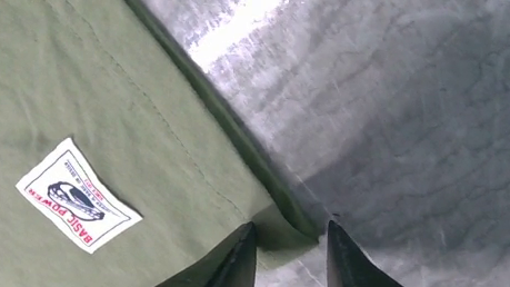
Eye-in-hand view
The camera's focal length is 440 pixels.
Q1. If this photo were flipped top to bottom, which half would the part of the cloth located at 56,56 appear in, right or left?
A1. left

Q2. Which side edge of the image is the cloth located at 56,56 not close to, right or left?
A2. right

